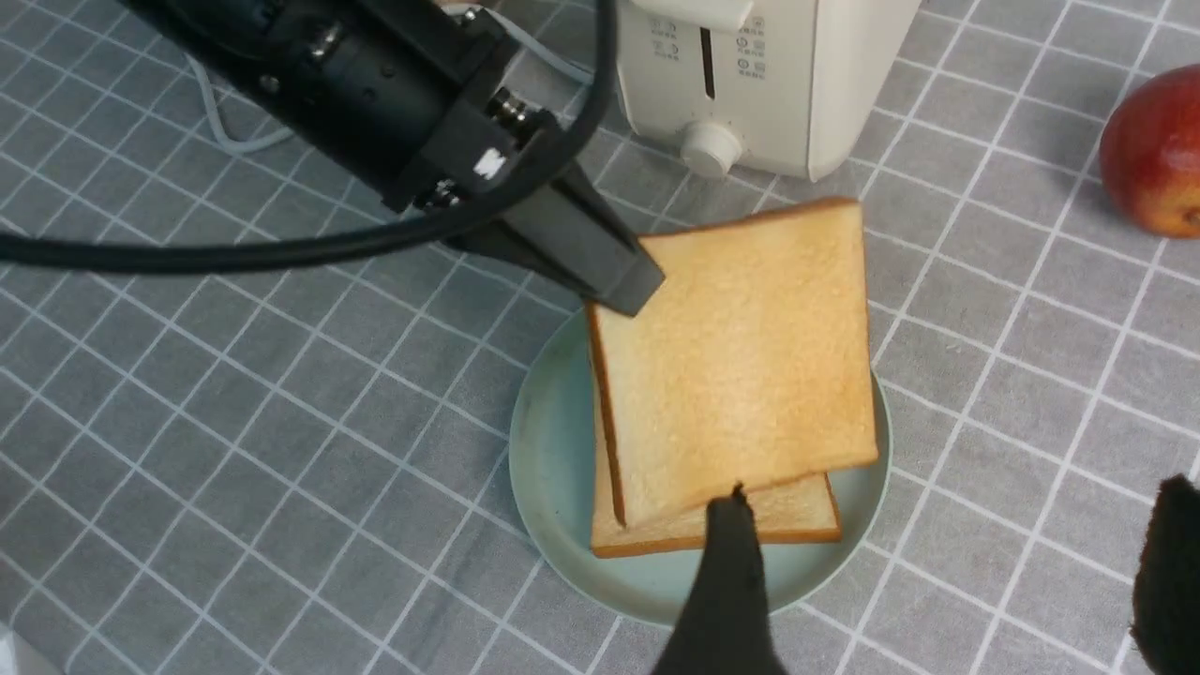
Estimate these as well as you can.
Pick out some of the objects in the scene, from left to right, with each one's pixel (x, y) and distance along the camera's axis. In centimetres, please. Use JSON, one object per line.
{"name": "light green plate", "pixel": [551, 460], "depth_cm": 44.1}
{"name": "white toaster", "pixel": [790, 87], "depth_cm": 39.7}
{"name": "red apple", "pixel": [1149, 150], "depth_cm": 38.8}

